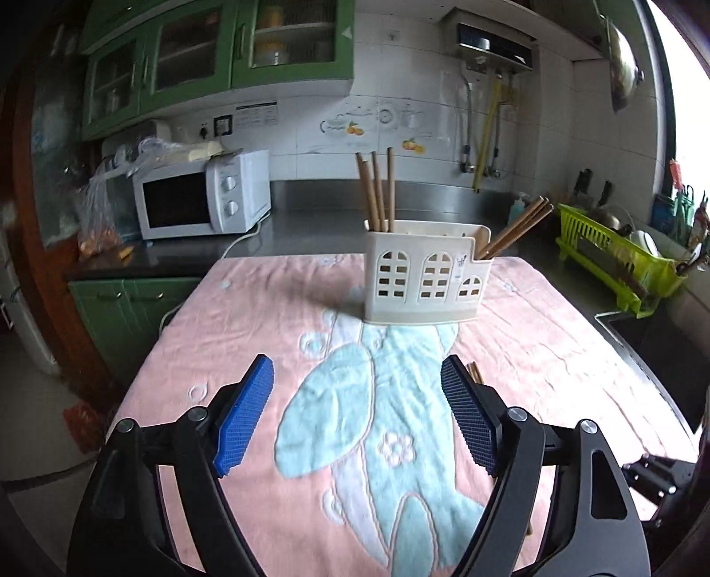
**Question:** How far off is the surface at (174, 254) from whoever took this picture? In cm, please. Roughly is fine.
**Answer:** 68

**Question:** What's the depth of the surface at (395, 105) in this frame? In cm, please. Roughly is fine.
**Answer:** 92

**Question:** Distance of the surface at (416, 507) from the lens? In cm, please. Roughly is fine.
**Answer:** 18

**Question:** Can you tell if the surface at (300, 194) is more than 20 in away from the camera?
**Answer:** yes

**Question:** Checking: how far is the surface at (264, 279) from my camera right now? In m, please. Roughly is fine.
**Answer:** 0.52

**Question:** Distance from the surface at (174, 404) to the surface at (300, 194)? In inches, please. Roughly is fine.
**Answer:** 38

